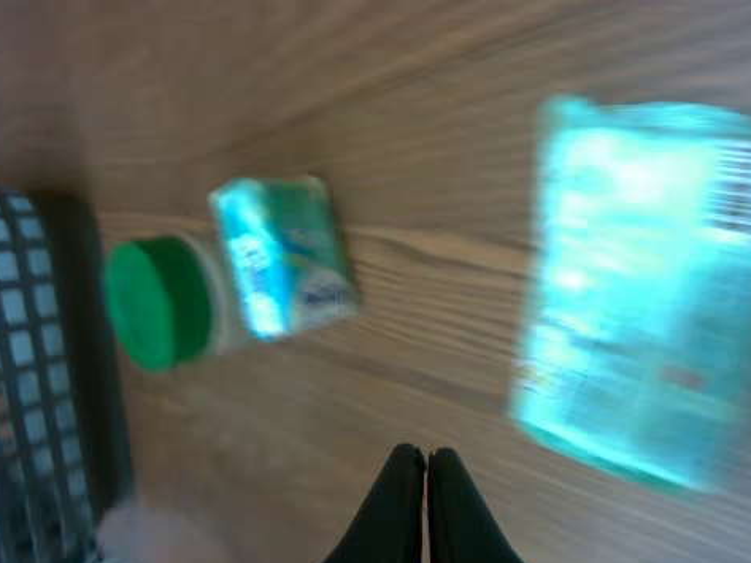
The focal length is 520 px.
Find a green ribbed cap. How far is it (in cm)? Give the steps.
Position in the image: (154, 283)
Edges: (146, 240), (171, 366)
Size in the image = √((171 - 146)² + (366 - 240)²) = 128 px
Physical size ≈ 6.1 cm
Depth = focal length · physical size / size in the image = 520 · 6.1 / 128 = 24.8 cm
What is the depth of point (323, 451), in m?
0.323
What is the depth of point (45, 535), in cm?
46.0
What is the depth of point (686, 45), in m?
0.164
